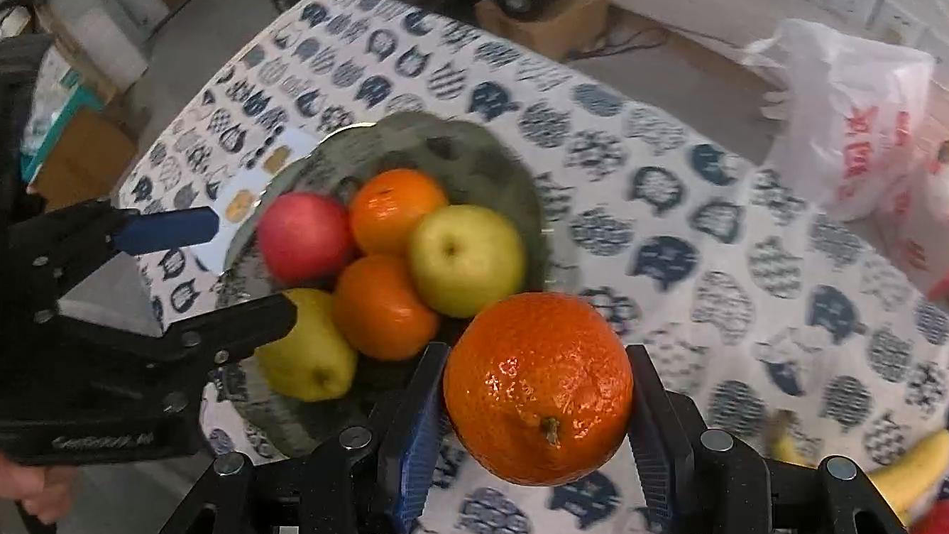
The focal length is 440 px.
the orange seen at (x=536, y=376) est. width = 4 cm.
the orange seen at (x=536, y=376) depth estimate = 9 cm.
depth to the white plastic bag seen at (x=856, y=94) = 47 cm.
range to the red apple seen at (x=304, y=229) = 26 cm.
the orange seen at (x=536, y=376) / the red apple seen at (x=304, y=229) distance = 23 cm.
